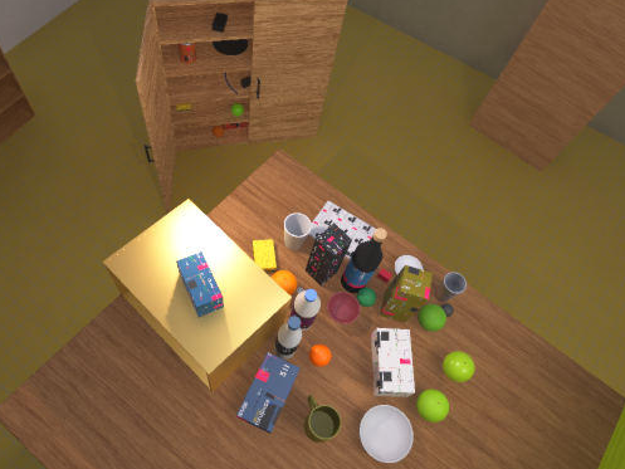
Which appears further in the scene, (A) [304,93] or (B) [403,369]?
(A) [304,93]

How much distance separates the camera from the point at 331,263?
50.60 inches

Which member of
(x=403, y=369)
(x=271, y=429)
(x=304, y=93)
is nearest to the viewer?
(x=271, y=429)

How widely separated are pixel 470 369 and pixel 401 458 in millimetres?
300

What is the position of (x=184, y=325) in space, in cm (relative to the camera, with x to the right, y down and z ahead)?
(-29.4, 20.8, 108.9)

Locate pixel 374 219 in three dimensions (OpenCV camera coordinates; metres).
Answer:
(0.197, -0.047, 1.560)

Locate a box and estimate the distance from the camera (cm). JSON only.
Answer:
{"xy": [406, 293], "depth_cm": 123.9}

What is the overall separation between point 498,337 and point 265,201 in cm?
81.3

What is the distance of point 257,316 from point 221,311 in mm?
83

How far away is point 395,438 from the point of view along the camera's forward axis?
1242 millimetres

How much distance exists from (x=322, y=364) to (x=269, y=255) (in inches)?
13.82

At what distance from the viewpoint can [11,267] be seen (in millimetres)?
2154

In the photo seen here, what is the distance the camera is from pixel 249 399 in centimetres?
120.2

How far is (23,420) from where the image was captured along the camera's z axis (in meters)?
1.132

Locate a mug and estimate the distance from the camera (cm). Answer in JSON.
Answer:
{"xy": [321, 421], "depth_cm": 123.3}

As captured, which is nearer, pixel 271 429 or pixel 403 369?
pixel 271 429

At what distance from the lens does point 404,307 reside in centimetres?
131.4

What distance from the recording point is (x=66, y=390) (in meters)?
1.179

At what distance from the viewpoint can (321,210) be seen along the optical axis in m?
1.535

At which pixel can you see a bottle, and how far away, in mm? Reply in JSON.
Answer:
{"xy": [288, 338], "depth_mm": 1164}
